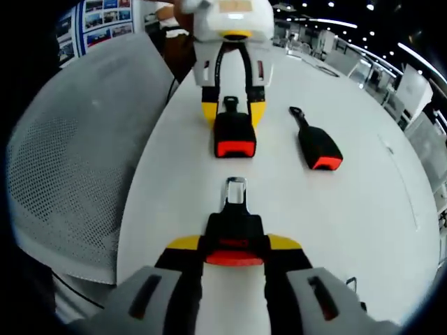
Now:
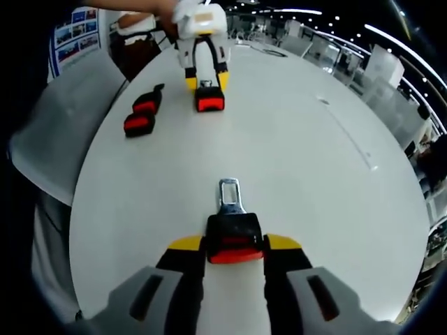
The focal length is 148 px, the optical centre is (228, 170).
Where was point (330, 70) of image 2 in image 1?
[360, 85]
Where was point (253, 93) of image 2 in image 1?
[346, 141]
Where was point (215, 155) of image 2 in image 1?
[336, 244]
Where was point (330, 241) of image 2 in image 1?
out of view
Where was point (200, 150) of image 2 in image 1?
[323, 238]
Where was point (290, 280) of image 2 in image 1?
on the gripper
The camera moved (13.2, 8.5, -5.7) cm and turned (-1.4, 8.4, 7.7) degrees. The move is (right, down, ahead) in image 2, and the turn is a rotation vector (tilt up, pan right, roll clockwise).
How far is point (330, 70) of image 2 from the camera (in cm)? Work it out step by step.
Same point in image 1: (360, 85)
Lens distortion: too large to triangulate
Estimated depth ≈ 331.9 cm
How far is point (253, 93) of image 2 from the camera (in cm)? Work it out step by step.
Same point in image 1: (346, 141)
Lens distortion: too large to triangulate
Estimated depth ≈ 30.6 cm
